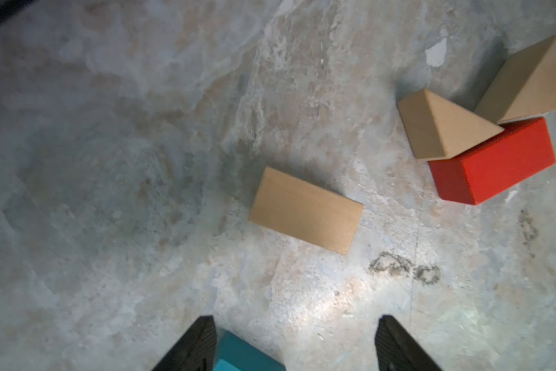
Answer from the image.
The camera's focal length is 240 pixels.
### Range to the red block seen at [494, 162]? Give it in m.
0.143 metres

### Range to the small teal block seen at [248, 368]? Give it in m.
0.144 metres

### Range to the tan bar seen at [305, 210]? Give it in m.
0.129 metres

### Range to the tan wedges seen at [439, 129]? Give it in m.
0.137 metres

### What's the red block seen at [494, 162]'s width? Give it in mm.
31 millimetres

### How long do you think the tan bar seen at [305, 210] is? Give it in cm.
5.9 centimetres

